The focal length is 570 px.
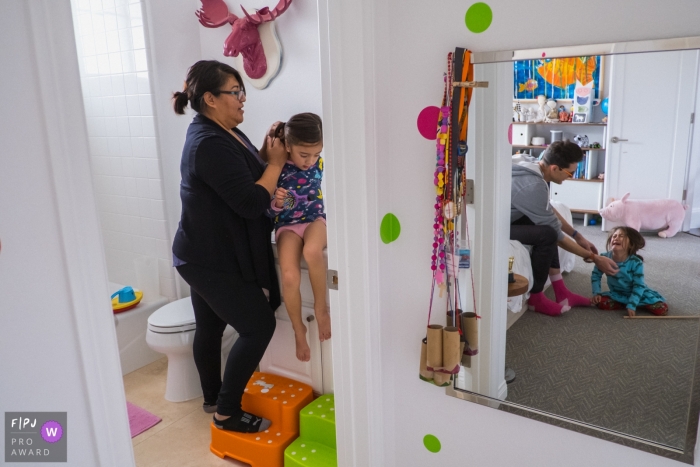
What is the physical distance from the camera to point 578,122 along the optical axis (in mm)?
1231

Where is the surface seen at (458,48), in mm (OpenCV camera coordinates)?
(242, -412, 1267)

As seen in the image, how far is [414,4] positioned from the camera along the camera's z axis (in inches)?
52.2

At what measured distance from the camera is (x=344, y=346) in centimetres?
164

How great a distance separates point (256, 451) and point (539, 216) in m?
1.48

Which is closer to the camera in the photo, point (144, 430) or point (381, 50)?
point (381, 50)

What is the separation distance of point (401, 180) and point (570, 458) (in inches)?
30.9

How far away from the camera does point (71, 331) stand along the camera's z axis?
0.96 m

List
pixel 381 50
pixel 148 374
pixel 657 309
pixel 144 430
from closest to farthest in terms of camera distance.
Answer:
pixel 657 309 → pixel 381 50 → pixel 144 430 → pixel 148 374

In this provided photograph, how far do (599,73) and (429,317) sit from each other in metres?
0.71

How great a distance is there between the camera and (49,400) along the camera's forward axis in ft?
3.08

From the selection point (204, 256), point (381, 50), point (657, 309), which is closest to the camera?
point (657, 309)

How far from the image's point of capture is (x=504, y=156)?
4.30 feet

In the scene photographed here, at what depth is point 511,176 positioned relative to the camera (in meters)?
1.32

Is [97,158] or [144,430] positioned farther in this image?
[97,158]

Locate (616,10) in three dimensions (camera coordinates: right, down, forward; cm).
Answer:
(52, -43, 111)

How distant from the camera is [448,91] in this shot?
132 cm

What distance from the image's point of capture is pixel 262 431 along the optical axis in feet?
7.42

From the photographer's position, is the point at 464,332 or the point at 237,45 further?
the point at 237,45

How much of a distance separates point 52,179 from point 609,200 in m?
1.08

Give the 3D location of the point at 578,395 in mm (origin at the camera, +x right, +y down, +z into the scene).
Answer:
(526, 373, 1308)

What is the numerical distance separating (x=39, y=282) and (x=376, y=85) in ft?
2.88

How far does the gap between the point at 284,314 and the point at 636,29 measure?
1.71m
